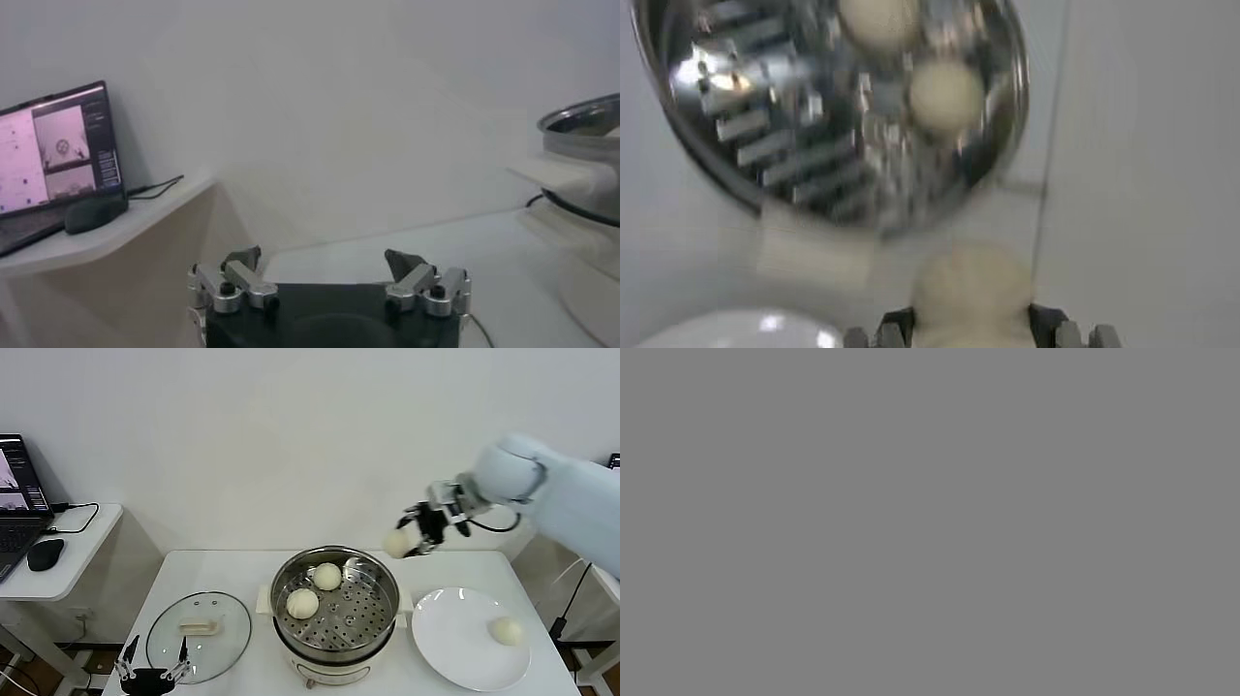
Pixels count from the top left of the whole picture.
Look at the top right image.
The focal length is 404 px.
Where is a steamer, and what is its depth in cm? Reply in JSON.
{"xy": [818, 104], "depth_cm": 35.6}
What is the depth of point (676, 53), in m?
0.304
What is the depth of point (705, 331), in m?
0.396
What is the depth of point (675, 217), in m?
0.415
